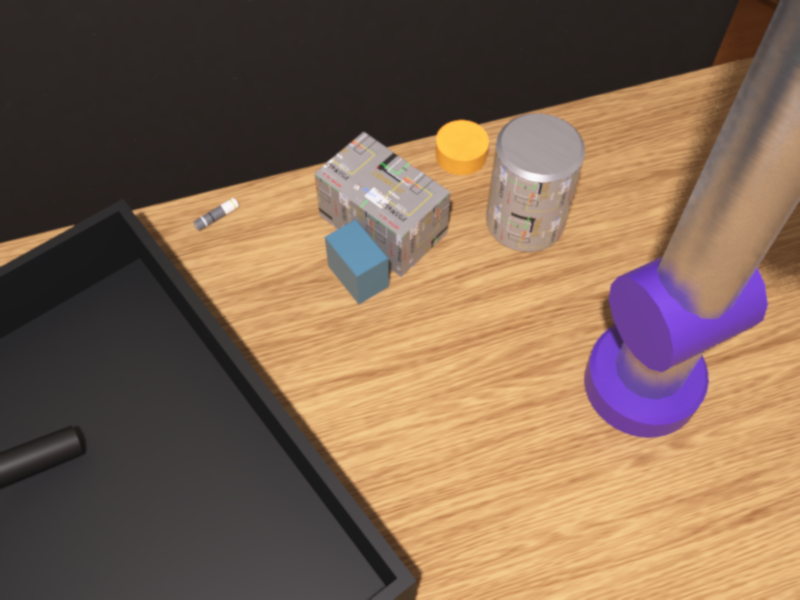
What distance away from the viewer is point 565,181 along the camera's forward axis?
737 millimetres

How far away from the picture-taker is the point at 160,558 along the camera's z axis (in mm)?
676

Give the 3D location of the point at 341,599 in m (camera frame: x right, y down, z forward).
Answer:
(-0.043, 0.221, 0.661)

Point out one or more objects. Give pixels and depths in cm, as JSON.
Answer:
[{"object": "can", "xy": [533, 181], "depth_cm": 73.0}, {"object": "cylinder", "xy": [461, 147], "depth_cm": 85.7}]

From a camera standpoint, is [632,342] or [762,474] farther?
[762,474]

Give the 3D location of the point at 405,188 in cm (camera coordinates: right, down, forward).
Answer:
(0.5, -9.7, 77.8)

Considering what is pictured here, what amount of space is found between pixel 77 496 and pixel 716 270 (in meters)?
0.500

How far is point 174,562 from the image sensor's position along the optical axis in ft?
2.213

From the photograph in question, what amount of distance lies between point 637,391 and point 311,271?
0.992 feet

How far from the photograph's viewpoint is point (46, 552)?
0.678m

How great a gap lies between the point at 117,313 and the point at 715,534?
0.526 meters

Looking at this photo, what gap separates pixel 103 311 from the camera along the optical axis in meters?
0.785

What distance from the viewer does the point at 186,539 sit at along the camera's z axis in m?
0.683

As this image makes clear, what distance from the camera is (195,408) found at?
2.423ft

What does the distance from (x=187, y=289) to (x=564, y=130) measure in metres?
0.337

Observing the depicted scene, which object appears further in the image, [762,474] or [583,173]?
[583,173]

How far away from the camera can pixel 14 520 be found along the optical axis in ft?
2.265

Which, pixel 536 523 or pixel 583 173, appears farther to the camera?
pixel 583 173
